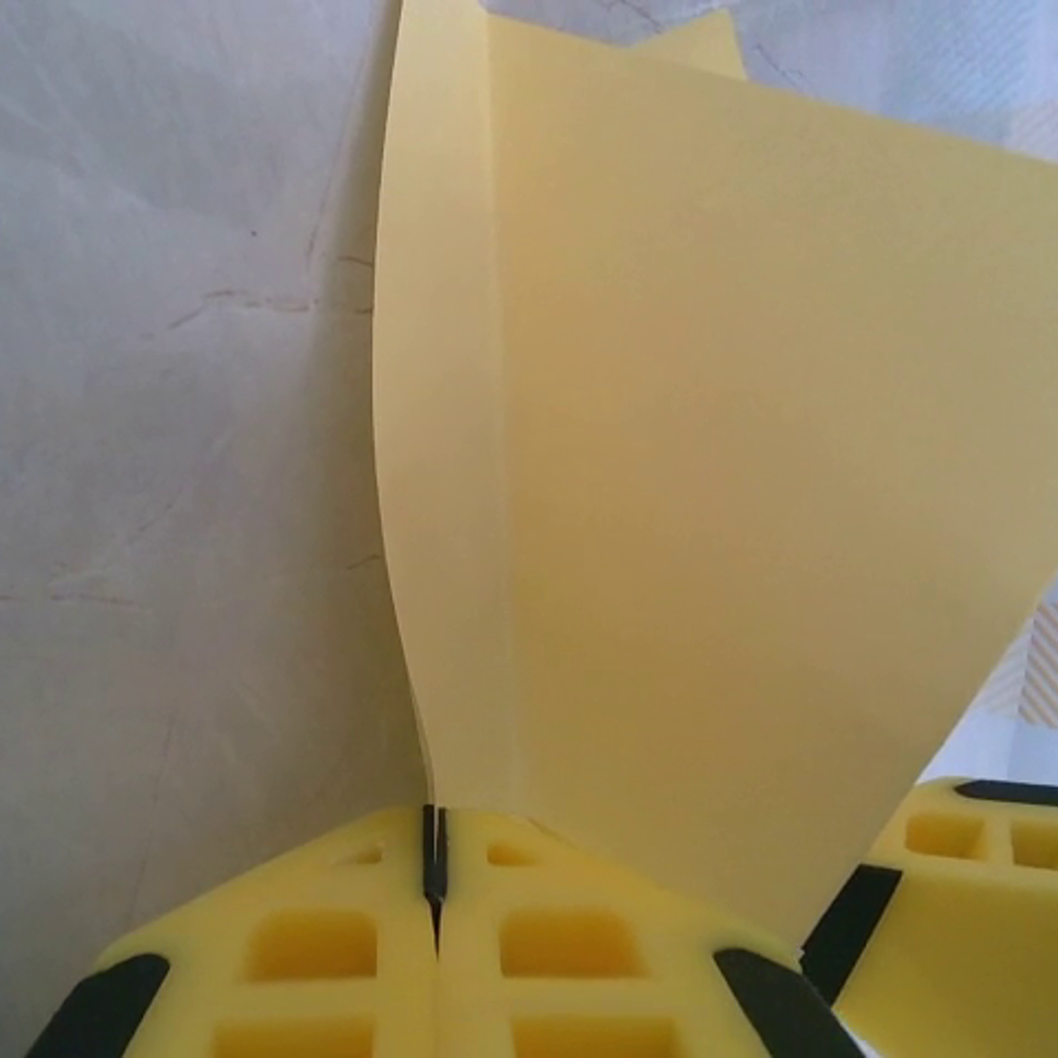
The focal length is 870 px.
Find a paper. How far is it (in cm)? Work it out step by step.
Location: (759, 375)
Endpoints: (377, 401), (1042, 587)
Size in pixels = √((1042 - 377)² + (587 - 401)²) = 691 px
Real size ≈ 7.9 cm
Distance = focal length × real size / size in pixels = 870 × 7.9 / 691 = 9.9 cm
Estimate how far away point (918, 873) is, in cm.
11.5
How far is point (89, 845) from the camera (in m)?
0.08
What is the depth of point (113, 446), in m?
0.07
